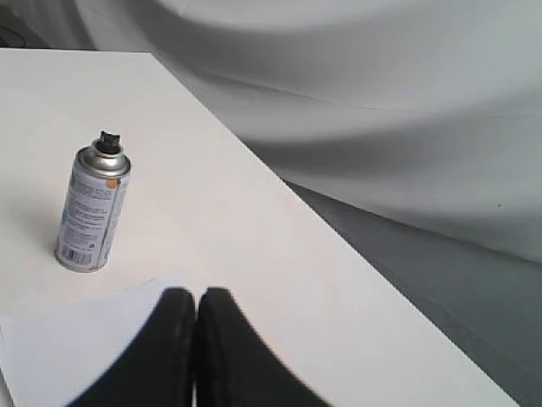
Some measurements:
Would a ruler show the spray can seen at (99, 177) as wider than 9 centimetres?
no
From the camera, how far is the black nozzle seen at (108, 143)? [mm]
around 578 millimetres
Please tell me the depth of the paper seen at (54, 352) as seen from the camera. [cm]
around 54.6 centimetres
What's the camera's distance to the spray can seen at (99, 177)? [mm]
around 570 millimetres
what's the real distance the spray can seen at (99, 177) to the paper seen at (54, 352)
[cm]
around 16.8 centimetres
